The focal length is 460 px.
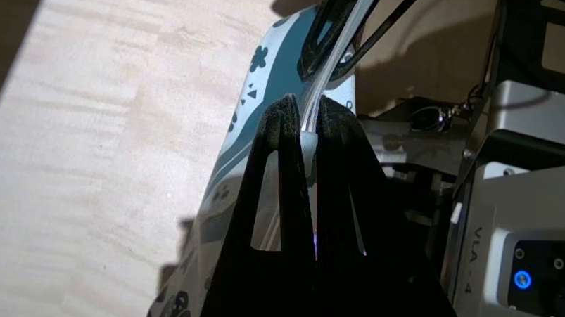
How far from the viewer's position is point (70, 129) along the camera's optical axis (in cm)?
27.3

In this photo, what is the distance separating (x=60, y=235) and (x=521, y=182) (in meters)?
0.342

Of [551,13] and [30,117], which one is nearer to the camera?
[30,117]

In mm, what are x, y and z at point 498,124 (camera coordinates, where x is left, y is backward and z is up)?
(-206, -446, 33)

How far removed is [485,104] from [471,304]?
196 millimetres

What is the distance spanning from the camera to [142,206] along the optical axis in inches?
10.70

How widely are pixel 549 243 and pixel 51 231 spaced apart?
439 mm

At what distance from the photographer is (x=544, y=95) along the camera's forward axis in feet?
1.484

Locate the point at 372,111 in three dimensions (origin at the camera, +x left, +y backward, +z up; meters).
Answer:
(-0.202, -1.050, 0.108)

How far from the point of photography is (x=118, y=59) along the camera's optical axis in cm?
28.3

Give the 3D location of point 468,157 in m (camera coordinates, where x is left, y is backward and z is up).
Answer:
(-0.191, -0.482, 0.001)

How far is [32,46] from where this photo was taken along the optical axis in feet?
0.910

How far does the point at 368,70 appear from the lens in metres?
1.066

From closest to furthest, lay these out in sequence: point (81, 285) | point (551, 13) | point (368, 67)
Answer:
1. point (81, 285)
2. point (551, 13)
3. point (368, 67)

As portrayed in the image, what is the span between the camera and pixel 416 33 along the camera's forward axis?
1.098 metres

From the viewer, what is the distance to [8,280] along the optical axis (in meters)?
0.257

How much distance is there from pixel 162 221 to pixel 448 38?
101.7 cm

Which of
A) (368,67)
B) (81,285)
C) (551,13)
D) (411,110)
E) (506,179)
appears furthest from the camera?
(368,67)

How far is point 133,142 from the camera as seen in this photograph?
10.88 inches

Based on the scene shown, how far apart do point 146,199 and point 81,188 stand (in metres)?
0.039

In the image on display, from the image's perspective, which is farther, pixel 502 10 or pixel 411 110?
pixel 411 110

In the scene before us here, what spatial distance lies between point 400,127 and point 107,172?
64.6 cm

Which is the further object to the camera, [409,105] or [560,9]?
[409,105]
